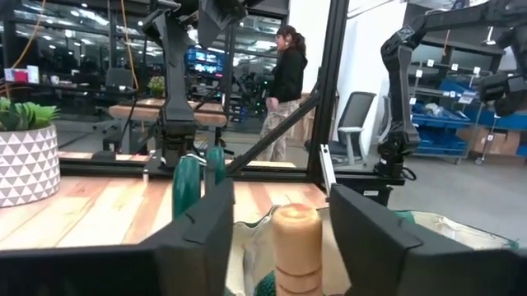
* **fingertips to the wooden handle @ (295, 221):** 1.9 cm
